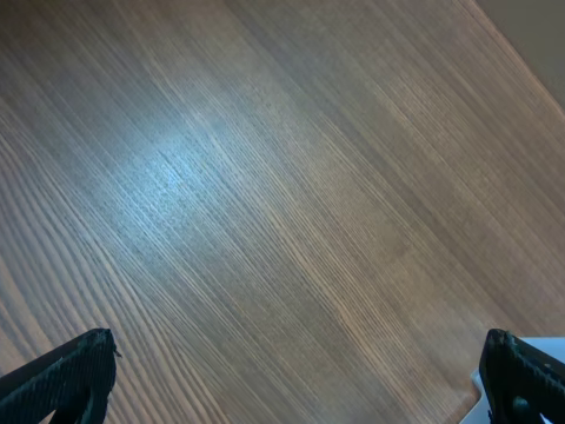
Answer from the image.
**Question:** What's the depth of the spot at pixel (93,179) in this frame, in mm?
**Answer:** 335 millimetres.

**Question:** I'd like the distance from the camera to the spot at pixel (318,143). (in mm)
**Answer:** 379 millimetres.

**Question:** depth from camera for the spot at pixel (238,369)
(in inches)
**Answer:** 12.6 inches.

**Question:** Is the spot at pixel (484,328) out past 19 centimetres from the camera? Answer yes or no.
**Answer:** Yes.

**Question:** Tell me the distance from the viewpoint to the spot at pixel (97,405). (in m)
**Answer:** 0.089 metres.

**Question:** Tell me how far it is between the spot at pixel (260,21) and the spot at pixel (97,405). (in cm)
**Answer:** 39.5 centimetres.

